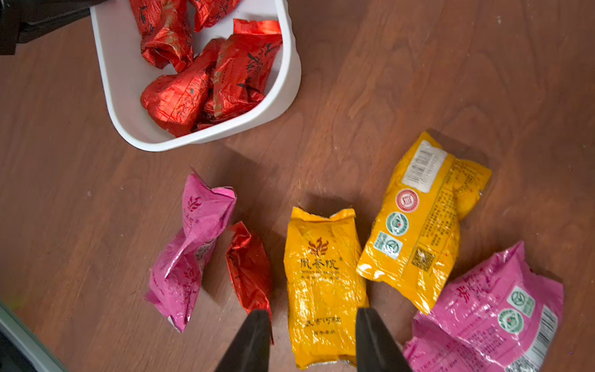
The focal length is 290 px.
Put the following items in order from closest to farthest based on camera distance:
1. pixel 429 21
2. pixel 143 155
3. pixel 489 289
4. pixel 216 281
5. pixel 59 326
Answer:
pixel 489 289 < pixel 429 21 < pixel 216 281 < pixel 143 155 < pixel 59 326

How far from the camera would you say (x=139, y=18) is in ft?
0.945

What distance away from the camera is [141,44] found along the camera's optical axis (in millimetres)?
288

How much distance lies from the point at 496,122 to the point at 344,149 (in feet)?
0.386

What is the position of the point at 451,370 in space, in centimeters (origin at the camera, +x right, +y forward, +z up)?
(10.1, 19.4, -11.1)

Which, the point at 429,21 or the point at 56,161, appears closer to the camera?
the point at 429,21

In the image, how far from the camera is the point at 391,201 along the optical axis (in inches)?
7.91

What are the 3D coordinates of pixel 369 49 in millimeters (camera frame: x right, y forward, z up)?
(62, 238, 109)

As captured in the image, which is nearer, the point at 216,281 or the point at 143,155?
the point at 216,281

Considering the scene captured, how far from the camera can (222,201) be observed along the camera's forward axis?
23.7 cm

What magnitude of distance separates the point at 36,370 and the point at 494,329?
18.03 inches

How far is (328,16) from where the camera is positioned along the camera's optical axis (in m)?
0.248

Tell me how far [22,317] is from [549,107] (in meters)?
0.561

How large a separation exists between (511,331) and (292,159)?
19.1 centimetres

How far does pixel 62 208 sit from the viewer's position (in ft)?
1.158

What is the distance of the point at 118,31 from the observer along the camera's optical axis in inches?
10.93

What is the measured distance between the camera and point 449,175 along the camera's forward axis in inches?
7.52

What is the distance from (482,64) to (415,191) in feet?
0.363

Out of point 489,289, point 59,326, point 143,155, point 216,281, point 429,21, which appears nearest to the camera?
point 489,289

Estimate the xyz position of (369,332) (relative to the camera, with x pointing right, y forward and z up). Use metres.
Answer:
(0.020, 0.083, -0.037)

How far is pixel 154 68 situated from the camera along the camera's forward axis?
296mm

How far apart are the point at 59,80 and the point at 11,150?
4.18 inches

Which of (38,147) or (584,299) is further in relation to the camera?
(38,147)
